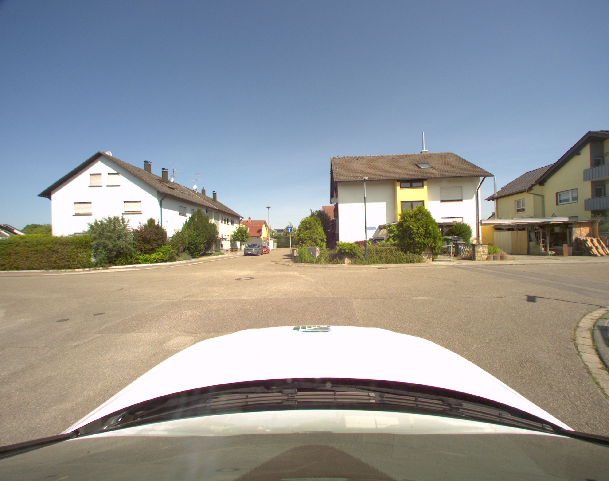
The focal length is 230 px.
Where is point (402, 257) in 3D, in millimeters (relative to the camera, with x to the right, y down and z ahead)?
(5658, 1067, 13792)

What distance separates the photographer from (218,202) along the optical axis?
145 feet

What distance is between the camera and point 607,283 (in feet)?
22.1

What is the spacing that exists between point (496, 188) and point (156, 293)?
4021 centimetres

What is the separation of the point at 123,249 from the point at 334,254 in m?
15.1

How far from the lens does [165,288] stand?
25.5 ft

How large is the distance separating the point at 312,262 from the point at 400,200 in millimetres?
10119

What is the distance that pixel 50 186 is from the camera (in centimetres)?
2109

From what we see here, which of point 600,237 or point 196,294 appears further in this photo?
point 600,237

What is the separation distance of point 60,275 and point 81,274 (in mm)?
850

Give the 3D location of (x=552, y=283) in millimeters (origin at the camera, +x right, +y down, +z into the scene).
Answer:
(7382, 1333, 6897)

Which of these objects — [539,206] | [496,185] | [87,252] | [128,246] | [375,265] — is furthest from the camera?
[496,185]

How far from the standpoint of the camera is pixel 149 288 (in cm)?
794

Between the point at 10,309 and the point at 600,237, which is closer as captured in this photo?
the point at 10,309

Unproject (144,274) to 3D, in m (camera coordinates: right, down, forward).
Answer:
(-8.76, 1.86, 12.18)

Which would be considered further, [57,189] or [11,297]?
[57,189]

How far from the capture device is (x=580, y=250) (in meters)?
15.2

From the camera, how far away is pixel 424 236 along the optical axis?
534 inches

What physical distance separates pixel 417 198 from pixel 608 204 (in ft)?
55.0

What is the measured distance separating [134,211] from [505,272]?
90.2ft

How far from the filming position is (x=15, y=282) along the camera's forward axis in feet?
34.6

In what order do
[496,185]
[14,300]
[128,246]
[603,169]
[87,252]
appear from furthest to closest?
[496,185]
[603,169]
[128,246]
[87,252]
[14,300]

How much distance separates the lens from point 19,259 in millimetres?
14930
